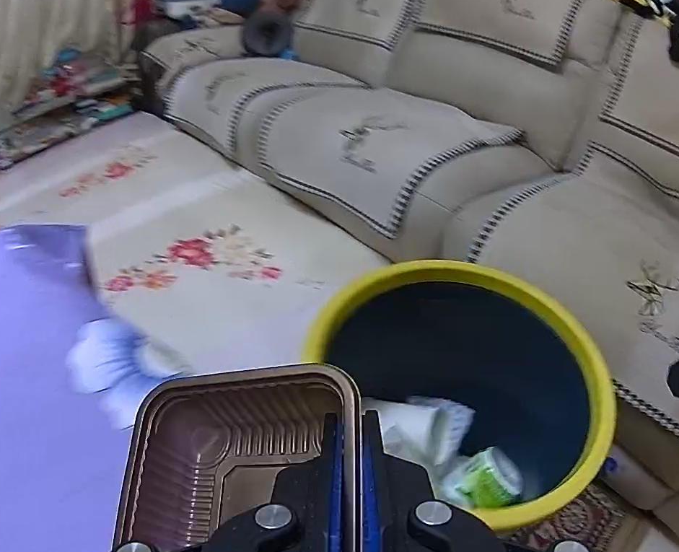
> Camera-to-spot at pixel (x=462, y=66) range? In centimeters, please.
134.7 cm
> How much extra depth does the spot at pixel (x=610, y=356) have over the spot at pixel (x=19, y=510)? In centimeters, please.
52.7 cm
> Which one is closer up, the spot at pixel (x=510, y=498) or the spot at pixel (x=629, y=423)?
the spot at pixel (x=510, y=498)
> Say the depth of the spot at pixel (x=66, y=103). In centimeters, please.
191.2 cm
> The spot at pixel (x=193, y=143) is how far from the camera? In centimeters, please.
174.9 cm
